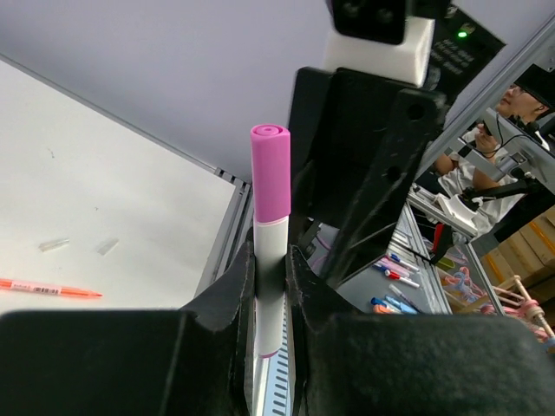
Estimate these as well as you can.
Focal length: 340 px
From where the picture was taken, point <538, 26> is about 0.629 meters away.
The camera's distance to point <383, 214> comes out to 0.199 meters.
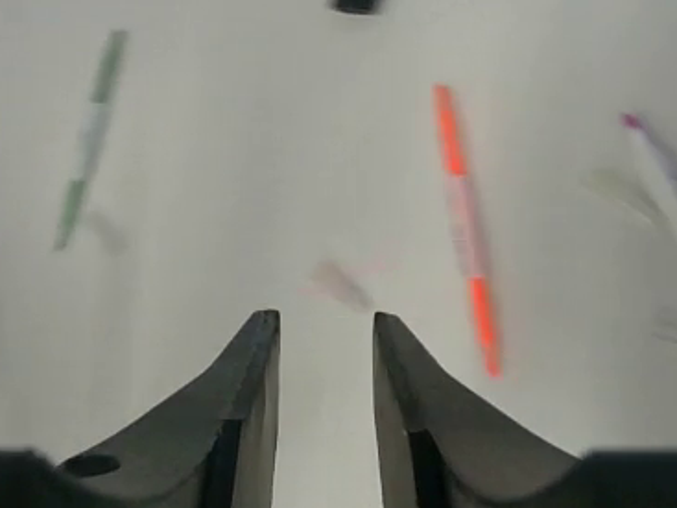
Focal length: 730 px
From where the picture was taken, point <486, 338> is about 0.329 meters away.
The camera's distance to point <495, 327> comes out to 0.329 meters.
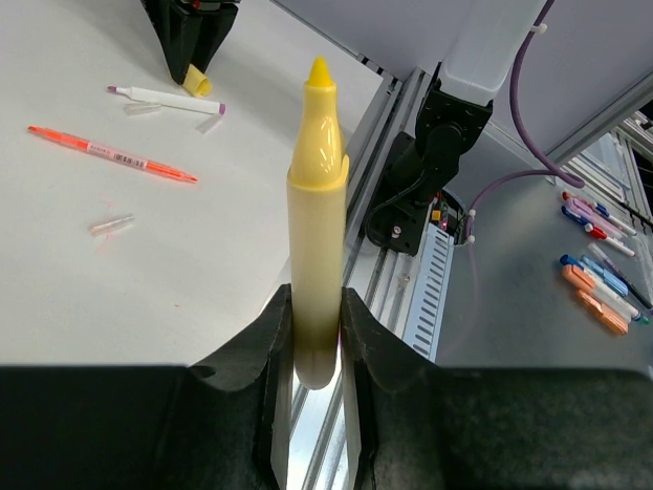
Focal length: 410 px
From where the picture was taken, point <429, 179> is about 0.447 meters away.
The camera's distance to point <389, 216> comes out to 0.460 meters.
